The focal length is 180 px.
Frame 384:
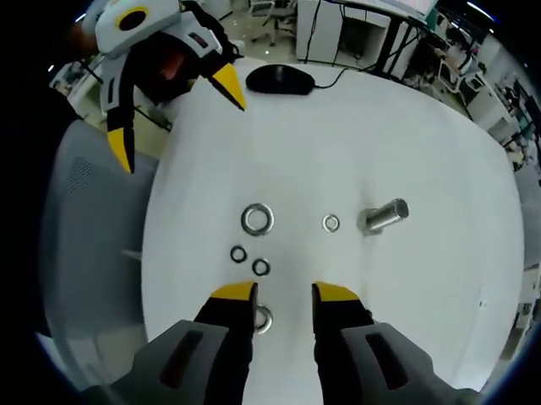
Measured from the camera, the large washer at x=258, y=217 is 194 millimeters away.
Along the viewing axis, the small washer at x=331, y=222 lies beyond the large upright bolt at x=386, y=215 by 54 millimeters.
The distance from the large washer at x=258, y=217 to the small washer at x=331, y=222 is 80 millimeters.
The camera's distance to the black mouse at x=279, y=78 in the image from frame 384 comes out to 226 millimeters.
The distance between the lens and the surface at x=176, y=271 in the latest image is 181 millimeters.
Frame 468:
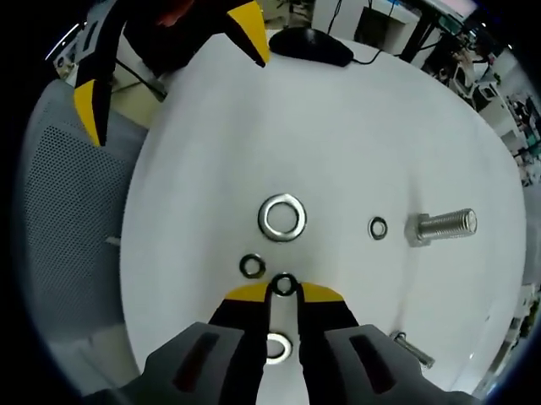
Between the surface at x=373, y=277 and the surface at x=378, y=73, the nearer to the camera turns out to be the surface at x=373, y=277.
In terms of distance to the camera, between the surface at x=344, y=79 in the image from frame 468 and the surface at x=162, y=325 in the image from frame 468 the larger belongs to the surface at x=344, y=79 in the image from frame 468.
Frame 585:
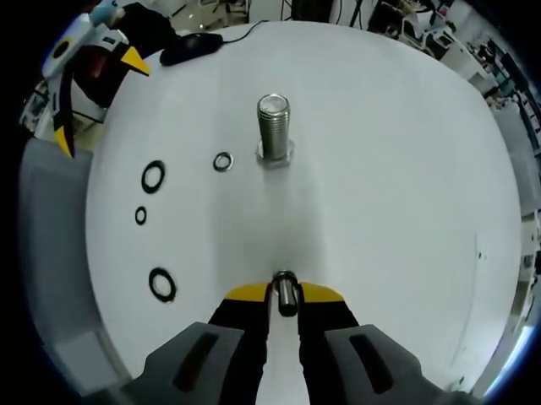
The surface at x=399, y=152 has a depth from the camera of 155 millimeters.
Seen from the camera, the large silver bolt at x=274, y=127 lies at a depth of 99 millimeters.
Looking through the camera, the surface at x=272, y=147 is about 125 millimeters away.
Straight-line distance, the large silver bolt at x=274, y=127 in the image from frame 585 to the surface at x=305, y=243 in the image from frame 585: 91 millimeters.
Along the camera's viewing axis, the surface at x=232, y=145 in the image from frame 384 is 222 millimeters out.
